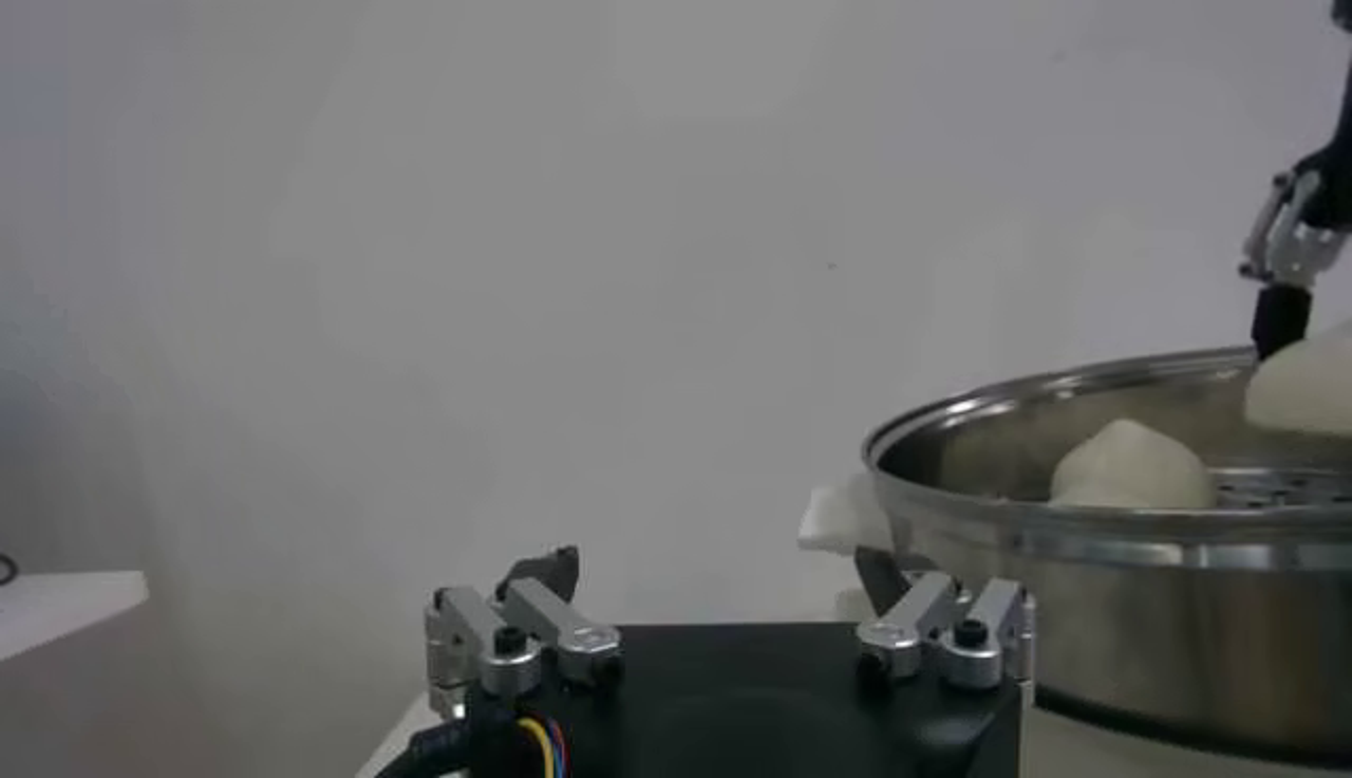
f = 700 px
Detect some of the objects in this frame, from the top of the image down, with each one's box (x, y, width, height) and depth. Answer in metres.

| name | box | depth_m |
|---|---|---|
| metal steamer pot | [864, 349, 488, 416] | 0.193 |
| white cloth | [799, 471, 95, 85] | 0.321 |

